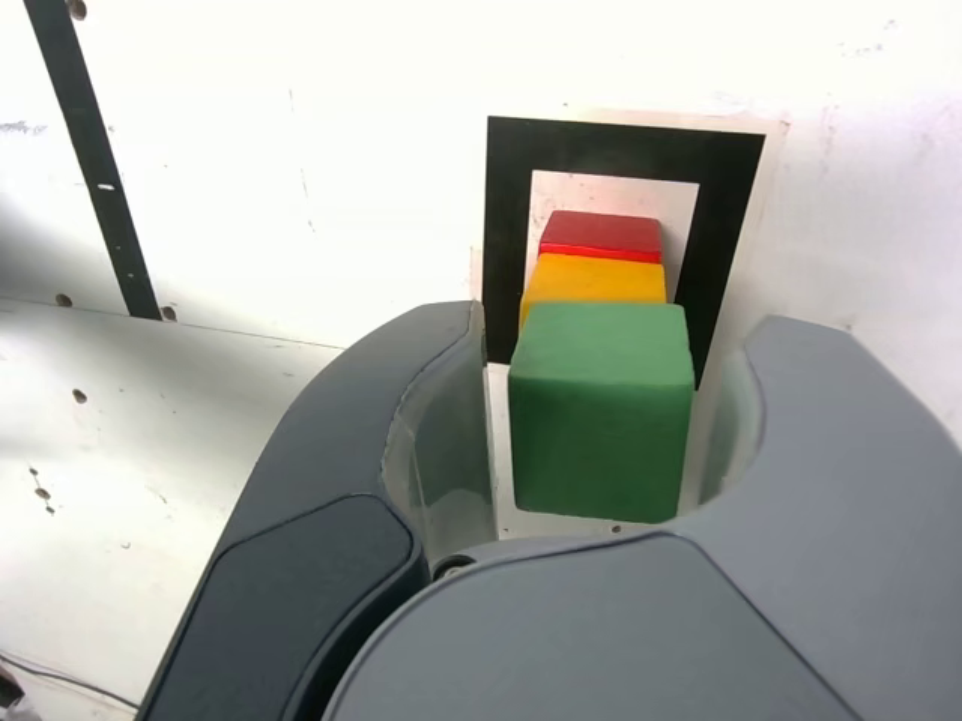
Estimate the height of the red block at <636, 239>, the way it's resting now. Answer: 0.037m
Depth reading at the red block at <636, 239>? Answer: 0.203m
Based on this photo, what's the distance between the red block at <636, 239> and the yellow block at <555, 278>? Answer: 0.039m
